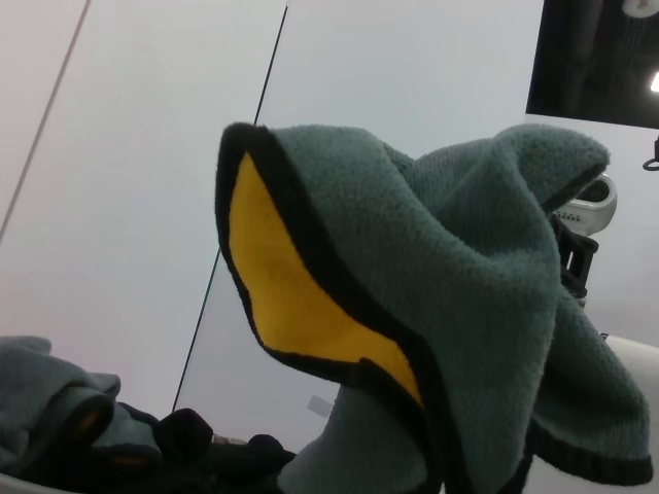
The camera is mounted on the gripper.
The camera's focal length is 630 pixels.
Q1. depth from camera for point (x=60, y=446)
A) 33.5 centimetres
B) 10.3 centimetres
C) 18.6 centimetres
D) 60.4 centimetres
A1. A

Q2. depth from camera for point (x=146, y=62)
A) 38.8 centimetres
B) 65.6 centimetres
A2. B

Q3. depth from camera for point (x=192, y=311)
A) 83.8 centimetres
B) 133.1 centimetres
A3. A

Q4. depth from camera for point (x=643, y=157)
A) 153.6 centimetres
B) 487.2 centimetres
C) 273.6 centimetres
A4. A

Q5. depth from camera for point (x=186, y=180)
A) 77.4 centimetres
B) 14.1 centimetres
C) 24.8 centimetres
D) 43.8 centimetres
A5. A

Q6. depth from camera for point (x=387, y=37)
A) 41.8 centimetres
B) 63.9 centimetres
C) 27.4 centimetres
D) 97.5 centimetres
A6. D

